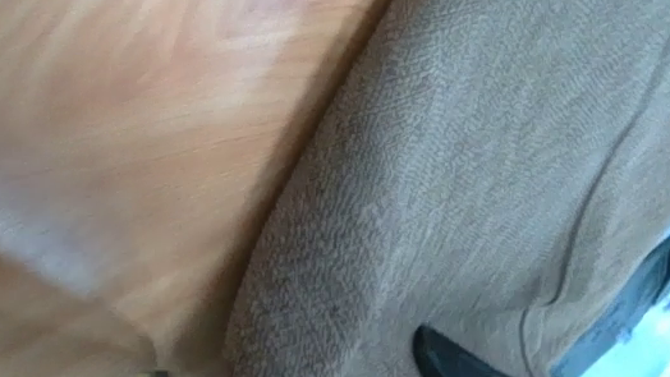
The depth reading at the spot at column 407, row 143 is 14.7 cm.
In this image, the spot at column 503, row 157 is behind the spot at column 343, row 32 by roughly 5.0 cm.
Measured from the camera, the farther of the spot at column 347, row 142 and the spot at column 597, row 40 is the spot at column 597, row 40.
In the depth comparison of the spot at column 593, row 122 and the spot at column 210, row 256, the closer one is the spot at column 210, row 256.
